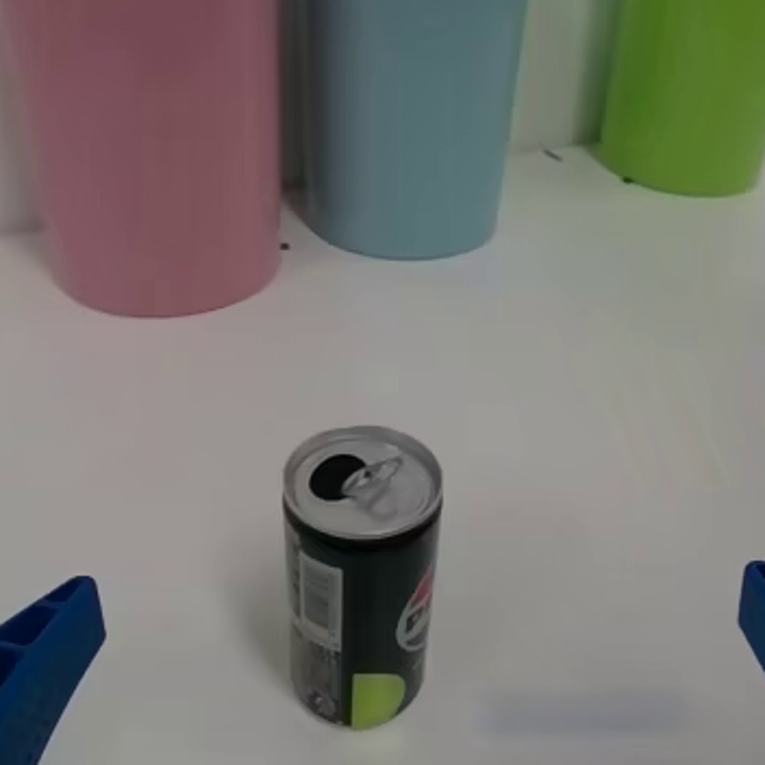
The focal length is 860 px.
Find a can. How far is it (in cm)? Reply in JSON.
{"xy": [364, 581], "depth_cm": 26.7}
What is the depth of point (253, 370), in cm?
49.3
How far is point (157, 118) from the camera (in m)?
0.467
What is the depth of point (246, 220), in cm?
53.4
